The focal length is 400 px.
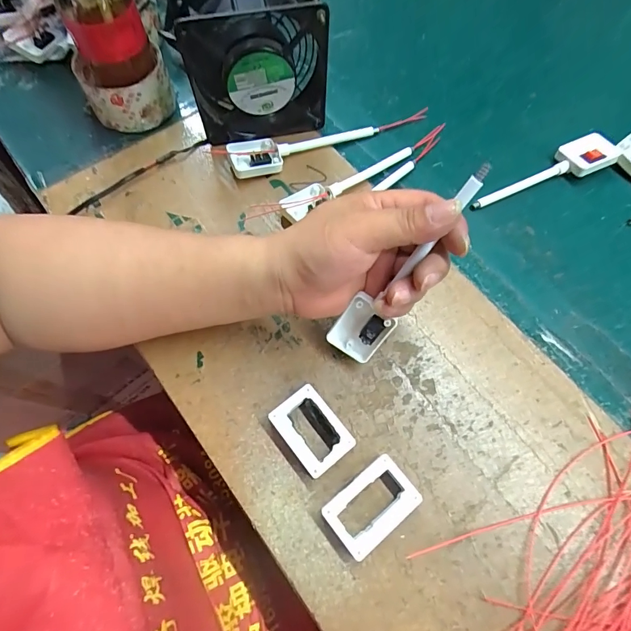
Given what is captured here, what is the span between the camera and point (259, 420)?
0.304 m

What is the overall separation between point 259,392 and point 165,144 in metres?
0.265

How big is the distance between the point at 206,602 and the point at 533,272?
1.270ft

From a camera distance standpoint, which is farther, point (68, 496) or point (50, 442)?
point (50, 442)

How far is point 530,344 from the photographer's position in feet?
1.084

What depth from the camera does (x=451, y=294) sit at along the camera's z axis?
0.347 metres

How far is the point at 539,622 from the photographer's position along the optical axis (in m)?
0.259

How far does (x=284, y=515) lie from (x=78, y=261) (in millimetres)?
226

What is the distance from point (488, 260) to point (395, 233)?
0.168m

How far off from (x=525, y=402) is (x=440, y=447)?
79 millimetres

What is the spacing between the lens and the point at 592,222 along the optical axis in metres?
0.376

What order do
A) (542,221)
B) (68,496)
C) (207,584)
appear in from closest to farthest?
(68,496) < (207,584) < (542,221)

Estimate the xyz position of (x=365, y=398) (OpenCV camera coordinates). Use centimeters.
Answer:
(3.9, 6.6, 31.3)

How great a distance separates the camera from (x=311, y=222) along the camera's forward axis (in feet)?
0.836

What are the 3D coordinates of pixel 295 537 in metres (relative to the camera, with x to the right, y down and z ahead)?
(-0.014, 0.155, 0.276)

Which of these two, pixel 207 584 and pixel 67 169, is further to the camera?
pixel 67 169

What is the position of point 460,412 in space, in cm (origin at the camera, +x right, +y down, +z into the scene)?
(11.3, 7.6, 30.9)

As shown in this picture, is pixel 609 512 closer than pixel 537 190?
Yes

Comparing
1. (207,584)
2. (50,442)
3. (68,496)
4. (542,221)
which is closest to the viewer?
(68,496)

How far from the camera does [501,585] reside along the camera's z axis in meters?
0.268

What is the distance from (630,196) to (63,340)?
0.520m

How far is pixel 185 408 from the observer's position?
1.009 feet

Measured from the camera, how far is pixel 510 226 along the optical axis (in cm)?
37.3
